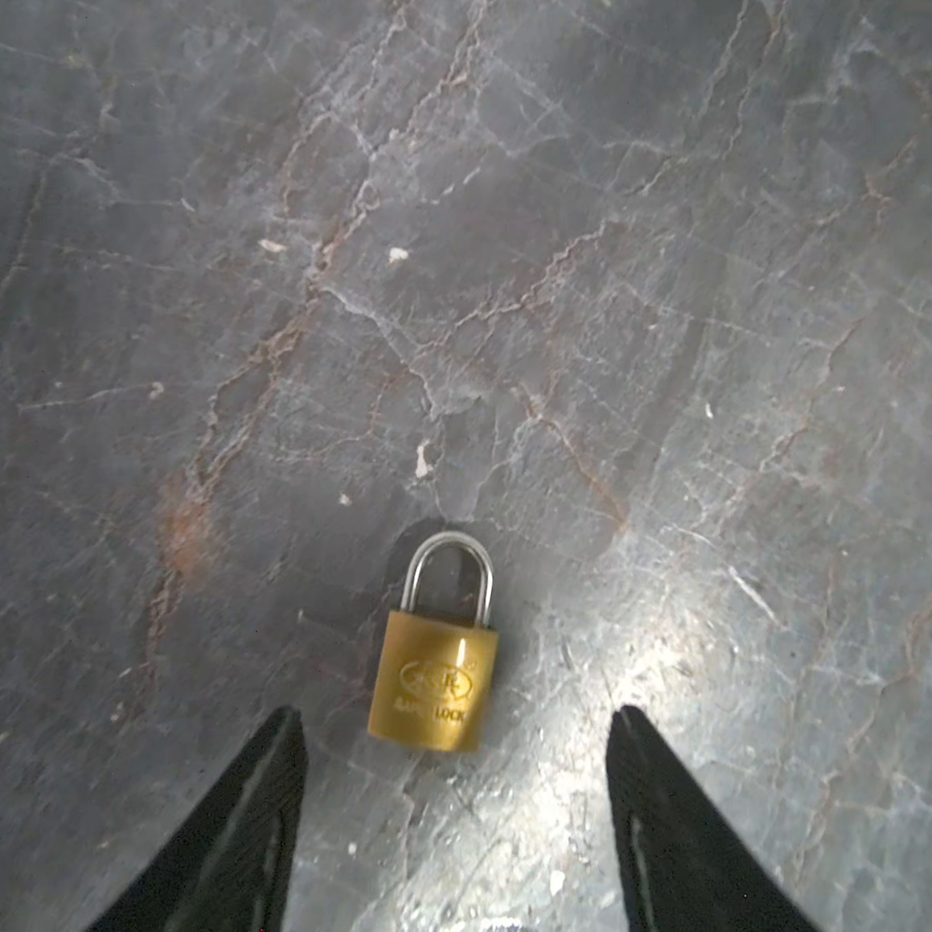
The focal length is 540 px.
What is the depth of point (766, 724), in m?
0.13
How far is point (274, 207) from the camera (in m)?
0.13
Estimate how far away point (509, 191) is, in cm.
13.5
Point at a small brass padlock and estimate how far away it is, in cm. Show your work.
Pixel: (433, 678)
Opposite edges: (385, 630), (498, 651)
Size in the image = √((498 - 385)² + (651 - 630)²) = 115 px
True size ≈ 2.5 cm
Distance from the camera = focal length · true size / size in the image = 540 · 2.5 / 115 = 11.7 cm
